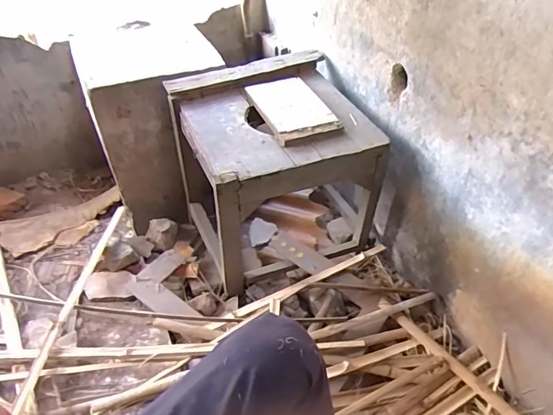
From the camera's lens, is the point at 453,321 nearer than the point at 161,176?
Yes

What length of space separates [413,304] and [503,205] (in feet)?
1.271

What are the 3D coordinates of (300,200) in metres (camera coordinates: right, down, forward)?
(0.079, -0.022, 1.457)

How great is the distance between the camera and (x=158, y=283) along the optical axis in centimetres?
120.8

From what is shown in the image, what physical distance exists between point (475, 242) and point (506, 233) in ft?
0.311

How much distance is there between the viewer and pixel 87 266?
1272 mm

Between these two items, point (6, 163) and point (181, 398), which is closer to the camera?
point (181, 398)

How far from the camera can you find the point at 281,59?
1.271 metres

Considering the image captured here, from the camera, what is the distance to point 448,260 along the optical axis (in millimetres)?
1075

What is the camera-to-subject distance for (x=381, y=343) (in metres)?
1.077

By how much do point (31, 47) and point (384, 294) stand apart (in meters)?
1.249

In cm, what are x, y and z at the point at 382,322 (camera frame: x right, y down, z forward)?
(27.2, 29.3, 111.9)

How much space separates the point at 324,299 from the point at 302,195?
15.68 inches

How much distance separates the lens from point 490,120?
0.820 m

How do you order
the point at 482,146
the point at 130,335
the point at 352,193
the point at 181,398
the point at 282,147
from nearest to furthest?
the point at 181,398, the point at 482,146, the point at 282,147, the point at 130,335, the point at 352,193

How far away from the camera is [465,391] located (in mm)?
989

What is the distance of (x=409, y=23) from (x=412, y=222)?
48.7cm

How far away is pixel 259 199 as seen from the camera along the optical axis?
1.014m

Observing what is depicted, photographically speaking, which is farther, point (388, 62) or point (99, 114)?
point (99, 114)

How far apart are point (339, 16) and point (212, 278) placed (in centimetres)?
78.8

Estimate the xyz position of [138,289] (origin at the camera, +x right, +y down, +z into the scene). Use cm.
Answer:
(-36.2, 21.6, 119.9)

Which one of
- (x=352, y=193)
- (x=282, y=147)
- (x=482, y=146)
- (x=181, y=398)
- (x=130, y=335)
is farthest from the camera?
(x=352, y=193)

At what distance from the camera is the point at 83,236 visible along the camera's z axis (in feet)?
4.566
